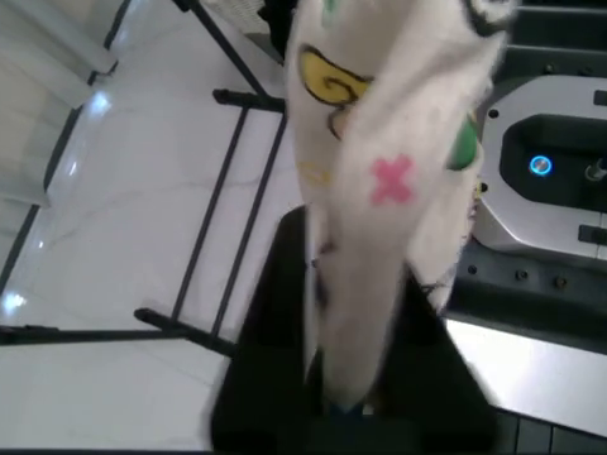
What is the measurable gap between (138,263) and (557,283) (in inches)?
47.04

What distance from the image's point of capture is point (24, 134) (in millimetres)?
1368

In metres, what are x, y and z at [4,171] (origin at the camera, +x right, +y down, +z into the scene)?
(-0.995, -0.188, 1.323)

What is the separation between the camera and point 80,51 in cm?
137.0

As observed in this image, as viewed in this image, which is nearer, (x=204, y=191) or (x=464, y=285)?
(x=464, y=285)

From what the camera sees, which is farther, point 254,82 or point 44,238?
point 44,238

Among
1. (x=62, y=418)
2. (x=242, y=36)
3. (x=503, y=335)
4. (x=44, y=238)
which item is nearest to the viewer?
(x=503, y=335)

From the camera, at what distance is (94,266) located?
1.32 meters

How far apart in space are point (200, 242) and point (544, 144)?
1.03m

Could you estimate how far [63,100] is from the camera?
1413mm

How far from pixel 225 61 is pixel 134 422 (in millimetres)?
1155

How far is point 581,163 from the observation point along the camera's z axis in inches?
12.40

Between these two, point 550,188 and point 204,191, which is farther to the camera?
point 204,191

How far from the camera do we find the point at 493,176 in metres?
0.31

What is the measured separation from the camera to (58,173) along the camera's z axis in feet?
4.79

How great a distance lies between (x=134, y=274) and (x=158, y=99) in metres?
0.61

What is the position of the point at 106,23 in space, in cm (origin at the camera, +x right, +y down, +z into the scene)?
(-73.6, -76.6, 150.4)

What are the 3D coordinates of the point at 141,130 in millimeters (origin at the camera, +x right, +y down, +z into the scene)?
(-561, -334, 1398)

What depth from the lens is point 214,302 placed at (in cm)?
115.6

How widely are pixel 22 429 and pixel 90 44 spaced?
1283 mm

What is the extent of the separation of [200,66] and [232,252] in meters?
0.67

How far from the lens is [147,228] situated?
1.29m

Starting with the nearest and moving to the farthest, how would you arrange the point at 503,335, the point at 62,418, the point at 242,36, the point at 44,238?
the point at 503,335 < the point at 242,36 < the point at 62,418 < the point at 44,238
